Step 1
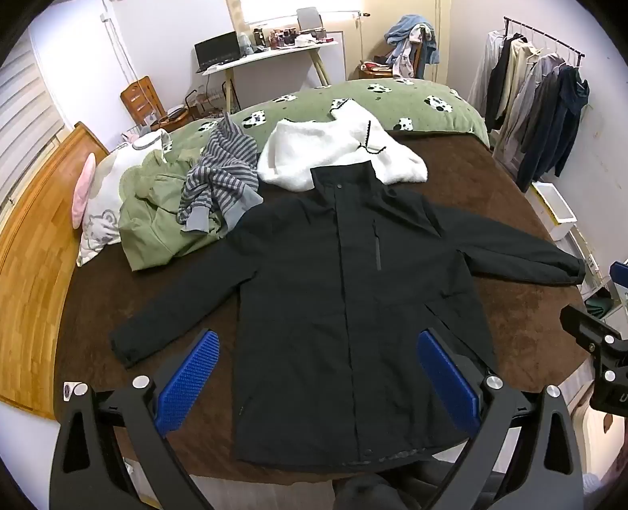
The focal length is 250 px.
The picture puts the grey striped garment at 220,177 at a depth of 66.3 centimeters.
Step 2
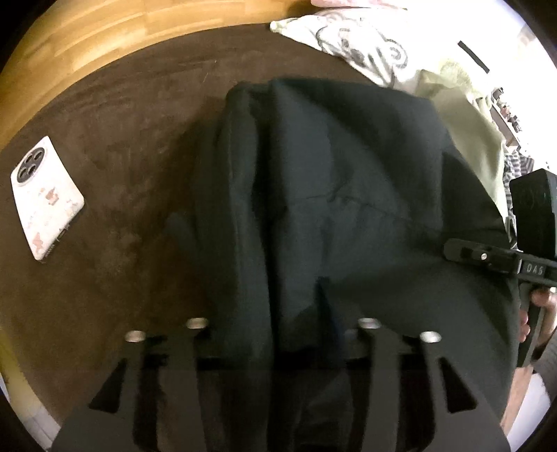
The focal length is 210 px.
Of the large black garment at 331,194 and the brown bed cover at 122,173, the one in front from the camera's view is the large black garment.
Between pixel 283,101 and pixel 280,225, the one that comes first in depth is pixel 280,225.
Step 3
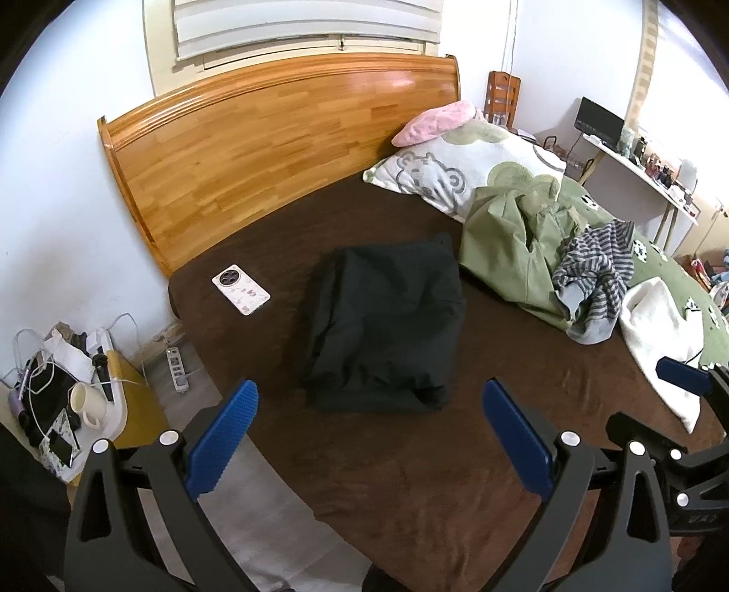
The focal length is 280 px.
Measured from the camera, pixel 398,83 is 83.6 centimeters away.
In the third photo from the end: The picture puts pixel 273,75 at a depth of 169.8 centimeters.
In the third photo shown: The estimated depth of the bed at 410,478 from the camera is 39.2 centimeters.
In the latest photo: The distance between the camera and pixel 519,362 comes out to 53.5 centimeters.
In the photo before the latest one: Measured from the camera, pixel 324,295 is 9.6 centimeters away.
